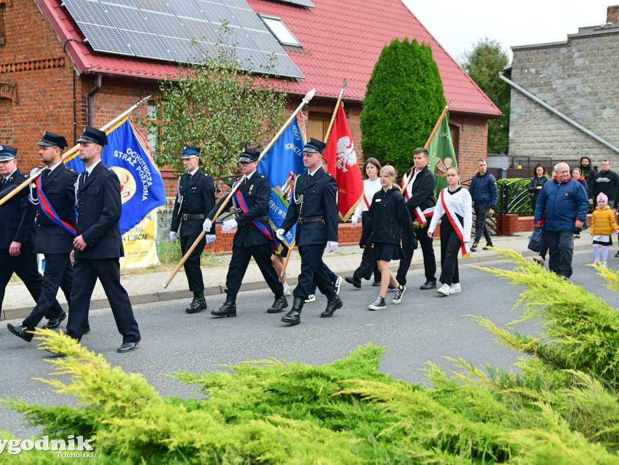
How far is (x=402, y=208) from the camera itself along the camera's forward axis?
929cm

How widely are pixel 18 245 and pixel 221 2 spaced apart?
570 inches

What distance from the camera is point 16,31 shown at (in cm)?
1758

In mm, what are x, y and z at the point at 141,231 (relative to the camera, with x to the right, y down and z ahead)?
(-2931, -18, 12176)

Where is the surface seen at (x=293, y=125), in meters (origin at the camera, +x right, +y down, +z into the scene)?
(-0.23, -1.55, 10.07)

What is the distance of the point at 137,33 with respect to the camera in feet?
54.9

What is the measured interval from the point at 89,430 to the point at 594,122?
33226 mm

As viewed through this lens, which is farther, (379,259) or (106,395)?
(379,259)

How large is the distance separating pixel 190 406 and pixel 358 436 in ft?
2.04

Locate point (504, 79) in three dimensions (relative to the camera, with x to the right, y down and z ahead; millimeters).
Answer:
(9586, -7525, 33991)

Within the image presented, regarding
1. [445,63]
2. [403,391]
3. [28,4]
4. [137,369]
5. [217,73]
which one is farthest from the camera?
[445,63]

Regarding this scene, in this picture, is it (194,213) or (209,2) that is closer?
(194,213)

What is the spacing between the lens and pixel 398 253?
9406mm

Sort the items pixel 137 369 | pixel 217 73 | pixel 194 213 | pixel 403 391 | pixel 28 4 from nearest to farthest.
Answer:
pixel 403 391
pixel 137 369
pixel 194 213
pixel 217 73
pixel 28 4

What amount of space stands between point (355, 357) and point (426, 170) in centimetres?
800

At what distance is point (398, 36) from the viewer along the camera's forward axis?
25.2 meters

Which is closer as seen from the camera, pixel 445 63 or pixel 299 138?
pixel 299 138

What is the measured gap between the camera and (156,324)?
8.09 metres

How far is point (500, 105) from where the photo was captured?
47.5 m

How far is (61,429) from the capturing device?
2.32 m

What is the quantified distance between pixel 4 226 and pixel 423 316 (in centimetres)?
493

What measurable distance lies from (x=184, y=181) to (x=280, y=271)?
6.39 ft

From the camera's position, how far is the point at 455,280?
10462 millimetres
